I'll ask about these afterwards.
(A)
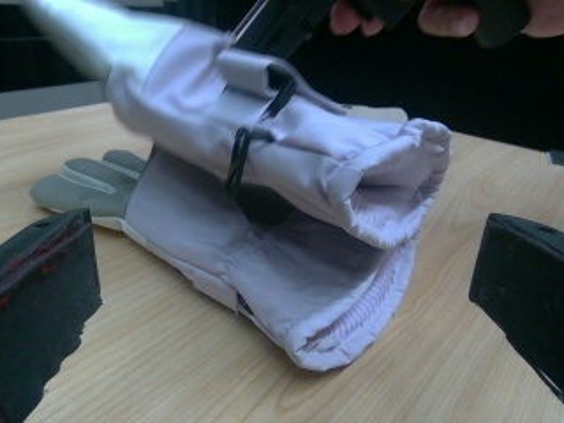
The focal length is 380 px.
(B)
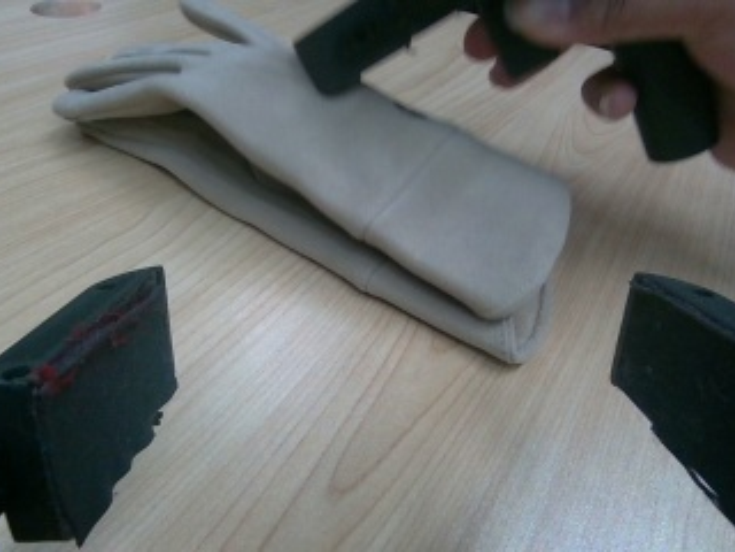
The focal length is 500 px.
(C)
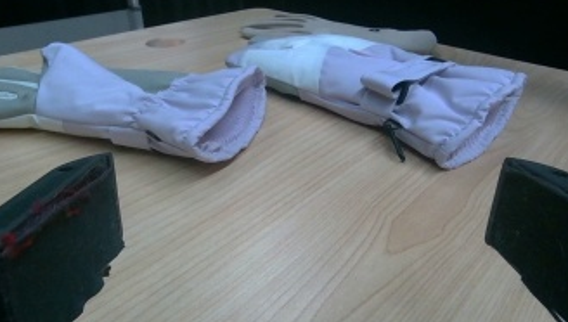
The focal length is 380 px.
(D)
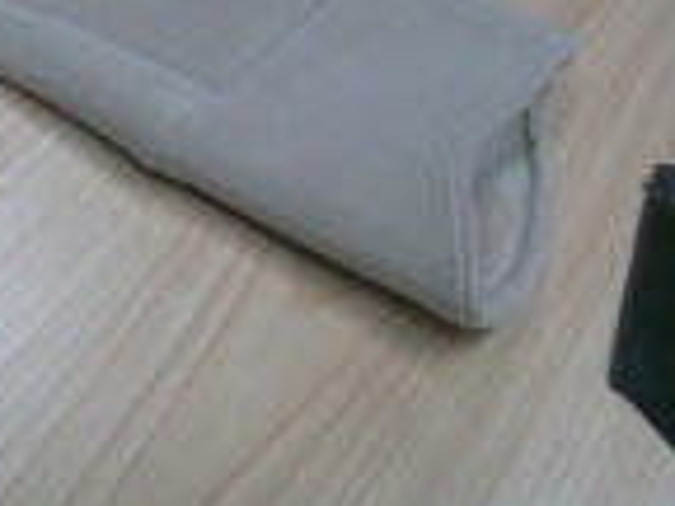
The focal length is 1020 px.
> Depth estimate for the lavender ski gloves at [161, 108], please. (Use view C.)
8.9 in.
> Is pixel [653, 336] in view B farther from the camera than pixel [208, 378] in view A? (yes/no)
No.
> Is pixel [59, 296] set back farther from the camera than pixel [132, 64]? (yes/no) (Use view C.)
No.
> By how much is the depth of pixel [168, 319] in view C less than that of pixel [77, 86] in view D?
1.2 in.
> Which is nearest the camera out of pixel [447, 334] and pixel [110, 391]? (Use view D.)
Pixel [110, 391].
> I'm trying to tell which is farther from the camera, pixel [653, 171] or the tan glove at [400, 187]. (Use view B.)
Pixel [653, 171].
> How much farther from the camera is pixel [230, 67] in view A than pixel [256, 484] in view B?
1.2 in.
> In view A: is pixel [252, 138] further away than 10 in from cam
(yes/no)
No.
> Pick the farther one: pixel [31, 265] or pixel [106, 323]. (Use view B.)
Pixel [31, 265].
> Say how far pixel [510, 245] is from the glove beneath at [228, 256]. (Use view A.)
5.1 in.
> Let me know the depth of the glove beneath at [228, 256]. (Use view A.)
7.4 in.
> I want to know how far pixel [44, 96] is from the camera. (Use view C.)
9.8 in.
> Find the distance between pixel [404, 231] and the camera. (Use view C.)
7.7 in.
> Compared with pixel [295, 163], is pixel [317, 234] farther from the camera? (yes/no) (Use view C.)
No.
